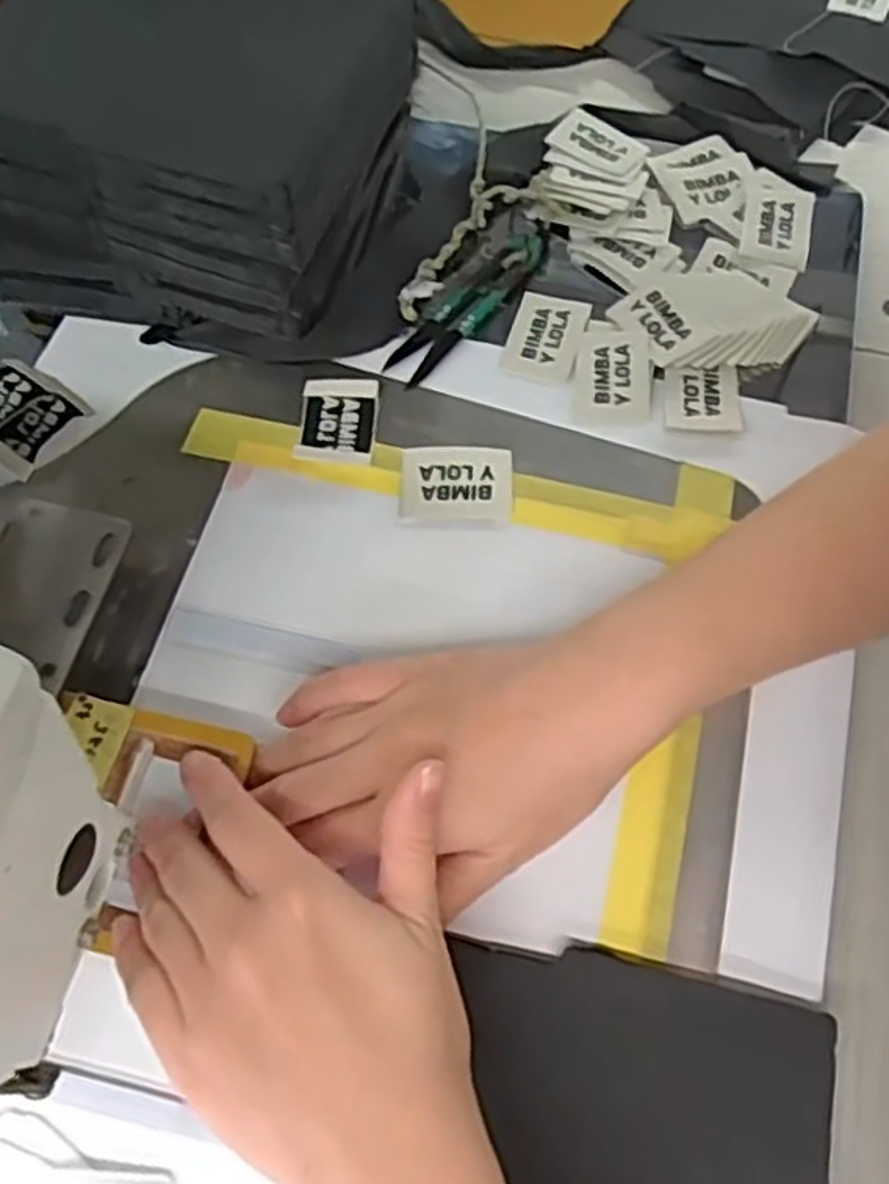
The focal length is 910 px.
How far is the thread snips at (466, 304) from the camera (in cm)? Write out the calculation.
Edge pixels: (548, 230), (407, 384)
Physical size ≈ 10.3 cm
Size in the image = √((548 − 407)² + (384 − 230)²) = 209 px
Depth = focal length × physical size / size in the image = 910 × 10.3 / 209 = 44.8 cm
